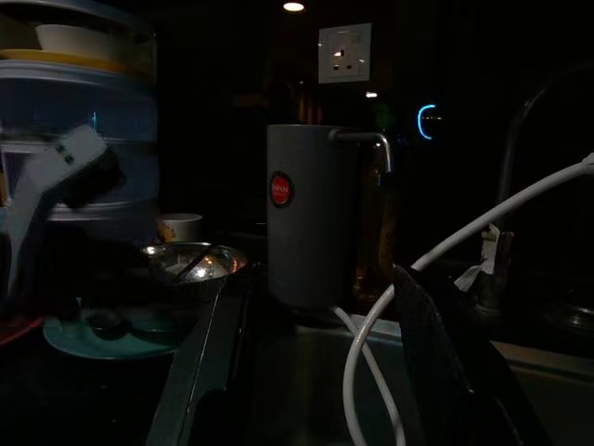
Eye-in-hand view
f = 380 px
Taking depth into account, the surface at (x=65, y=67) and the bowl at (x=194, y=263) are 32.8 cm apart.
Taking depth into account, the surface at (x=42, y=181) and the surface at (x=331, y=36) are 45.8 cm apart.
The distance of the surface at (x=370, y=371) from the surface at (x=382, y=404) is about 4.0 cm.
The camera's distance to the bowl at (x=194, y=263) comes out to 45.6 cm.
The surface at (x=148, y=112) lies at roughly 63.6 cm from the camera.
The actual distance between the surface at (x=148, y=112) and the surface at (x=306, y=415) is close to 52.8 cm.
